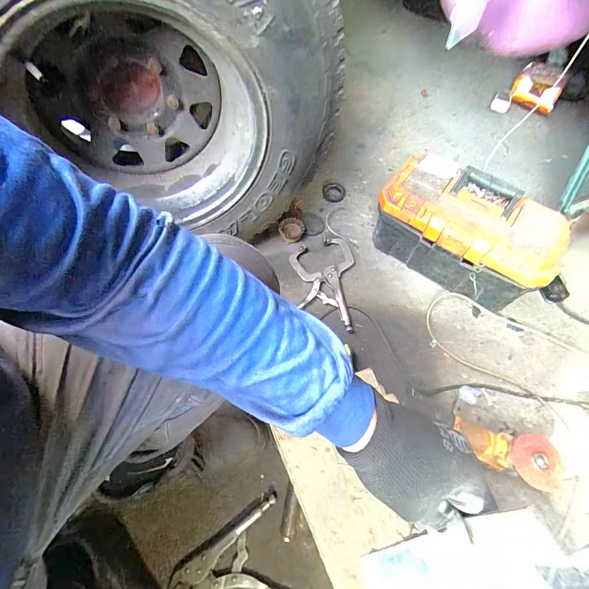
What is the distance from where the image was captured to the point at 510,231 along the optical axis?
0.695 metres

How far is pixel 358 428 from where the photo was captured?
10.76 inches

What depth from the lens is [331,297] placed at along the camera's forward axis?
0.837 m

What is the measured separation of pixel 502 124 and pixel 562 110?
0.218 m

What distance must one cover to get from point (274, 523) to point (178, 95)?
833 mm

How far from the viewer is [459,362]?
0.771 m

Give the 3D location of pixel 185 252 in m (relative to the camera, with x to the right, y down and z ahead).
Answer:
(-0.077, -0.030, 0.240)

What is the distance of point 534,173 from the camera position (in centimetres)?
112.1

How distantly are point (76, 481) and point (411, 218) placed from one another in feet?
2.392

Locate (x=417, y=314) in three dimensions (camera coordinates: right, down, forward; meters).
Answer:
(0.300, 0.049, 0.824)

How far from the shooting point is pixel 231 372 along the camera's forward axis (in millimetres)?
261

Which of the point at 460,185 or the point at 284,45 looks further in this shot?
the point at 460,185

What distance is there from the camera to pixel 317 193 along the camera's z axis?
1.096m

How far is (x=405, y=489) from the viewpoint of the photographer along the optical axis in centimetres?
27.6

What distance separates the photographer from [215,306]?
245mm

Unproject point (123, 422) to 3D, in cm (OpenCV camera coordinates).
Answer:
(-17.2, 13.0, 34.2)

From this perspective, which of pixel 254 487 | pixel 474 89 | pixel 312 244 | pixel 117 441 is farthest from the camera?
pixel 474 89

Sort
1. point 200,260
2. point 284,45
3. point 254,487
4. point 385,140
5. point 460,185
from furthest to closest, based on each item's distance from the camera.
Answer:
point 385,140 → point 460,185 → point 254,487 → point 284,45 → point 200,260

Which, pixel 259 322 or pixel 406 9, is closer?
pixel 259 322

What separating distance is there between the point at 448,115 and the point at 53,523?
1.557 m

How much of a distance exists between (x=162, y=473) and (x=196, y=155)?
624 mm

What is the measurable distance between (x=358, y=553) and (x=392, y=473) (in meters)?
0.152

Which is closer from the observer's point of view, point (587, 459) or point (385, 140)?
point (587, 459)
